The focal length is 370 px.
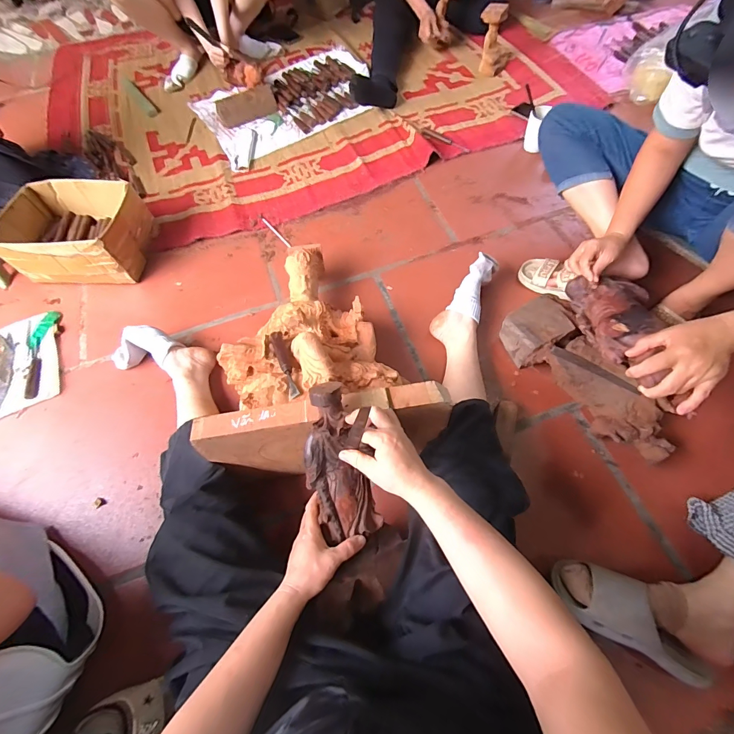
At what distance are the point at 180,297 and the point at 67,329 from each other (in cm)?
30.3

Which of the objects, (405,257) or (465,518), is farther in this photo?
(405,257)

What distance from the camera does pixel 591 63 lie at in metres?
1.37

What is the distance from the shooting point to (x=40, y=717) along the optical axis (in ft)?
1.70

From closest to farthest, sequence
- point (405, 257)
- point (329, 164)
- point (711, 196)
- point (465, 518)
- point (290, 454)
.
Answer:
point (465, 518) < point (290, 454) < point (711, 196) < point (405, 257) < point (329, 164)

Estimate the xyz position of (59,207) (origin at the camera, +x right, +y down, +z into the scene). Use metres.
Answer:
(-0.890, -0.460, 1.070)

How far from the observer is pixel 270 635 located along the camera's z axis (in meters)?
0.43

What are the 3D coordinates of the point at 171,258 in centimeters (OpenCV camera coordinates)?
(-56.2, -31.3, 106.1)

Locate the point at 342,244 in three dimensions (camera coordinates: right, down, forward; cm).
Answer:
(-7.0, -35.1, 105.6)

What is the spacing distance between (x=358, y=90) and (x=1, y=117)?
149.0 cm

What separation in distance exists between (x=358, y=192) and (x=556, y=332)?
0.74m

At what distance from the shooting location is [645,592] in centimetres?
55.8

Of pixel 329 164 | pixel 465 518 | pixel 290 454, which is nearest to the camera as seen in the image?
pixel 465 518

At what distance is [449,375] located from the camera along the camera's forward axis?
2.619 ft

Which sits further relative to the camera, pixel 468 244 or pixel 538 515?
pixel 468 244

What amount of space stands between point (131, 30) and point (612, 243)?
7.941ft

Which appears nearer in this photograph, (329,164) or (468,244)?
(468,244)

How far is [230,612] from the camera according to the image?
0.48 metres

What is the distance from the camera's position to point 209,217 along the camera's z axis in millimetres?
1148

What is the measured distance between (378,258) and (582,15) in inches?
61.59

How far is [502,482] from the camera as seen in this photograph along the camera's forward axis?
0.58 m

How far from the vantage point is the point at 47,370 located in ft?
2.98

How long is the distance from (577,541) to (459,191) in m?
0.98
